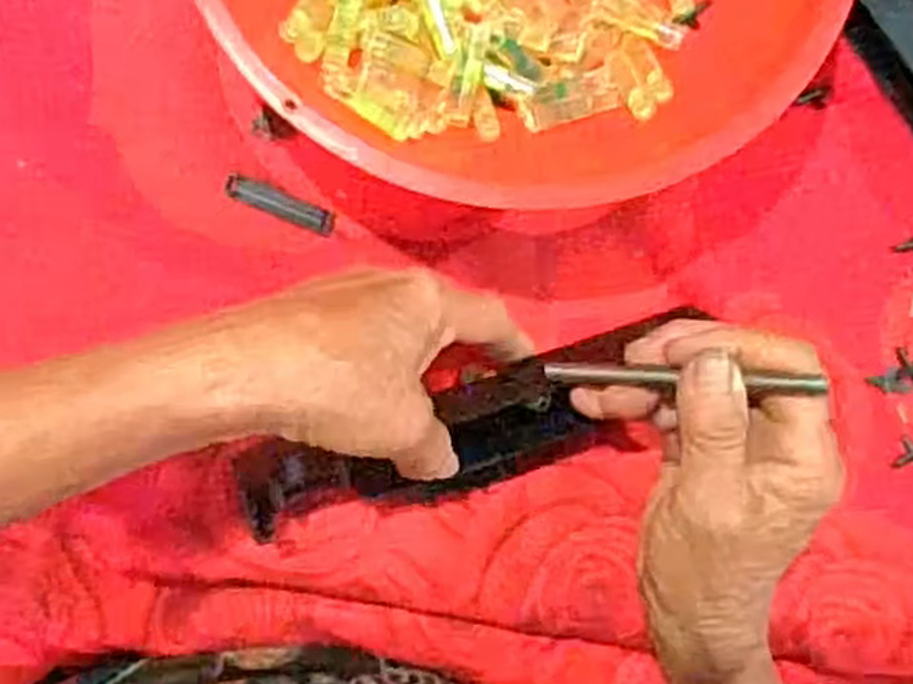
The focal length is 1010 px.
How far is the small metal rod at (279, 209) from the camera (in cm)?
40.0
